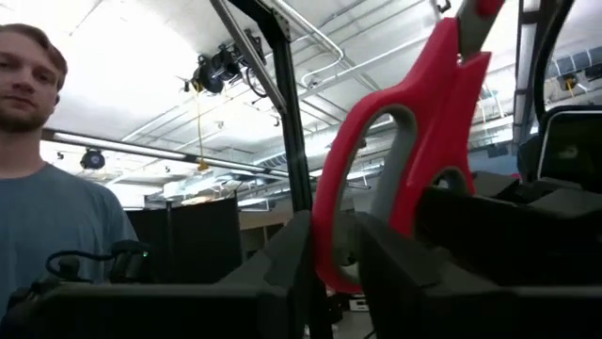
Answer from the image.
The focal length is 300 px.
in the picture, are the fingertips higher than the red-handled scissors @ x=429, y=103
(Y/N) N
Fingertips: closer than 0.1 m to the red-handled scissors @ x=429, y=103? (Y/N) Y
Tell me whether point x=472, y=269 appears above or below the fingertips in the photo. below
